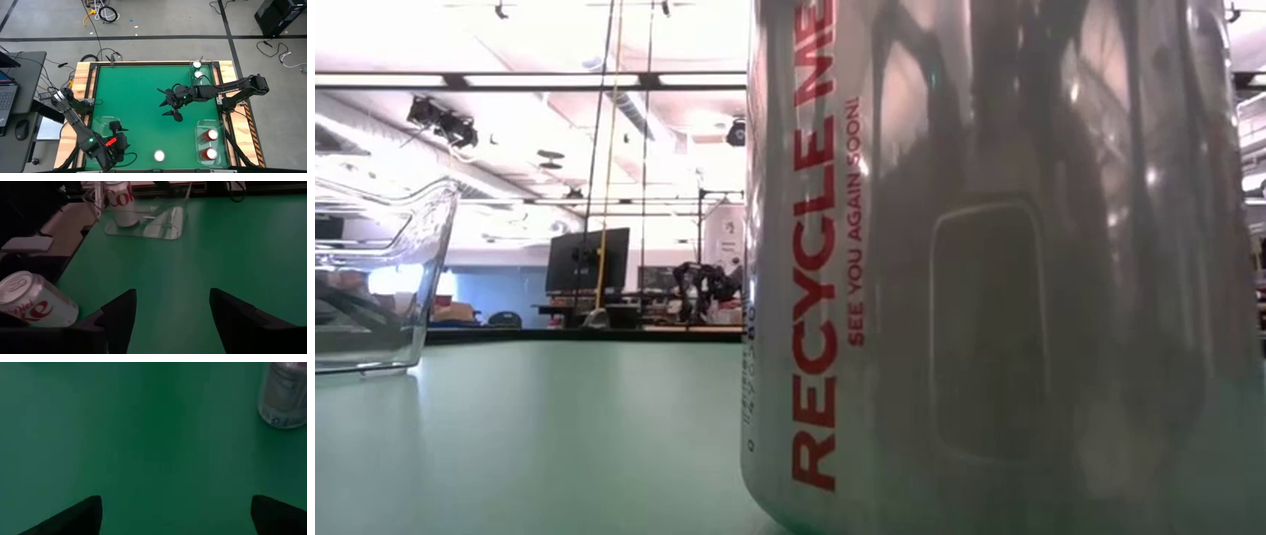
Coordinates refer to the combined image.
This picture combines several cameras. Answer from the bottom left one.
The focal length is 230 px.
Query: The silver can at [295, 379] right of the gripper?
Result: yes
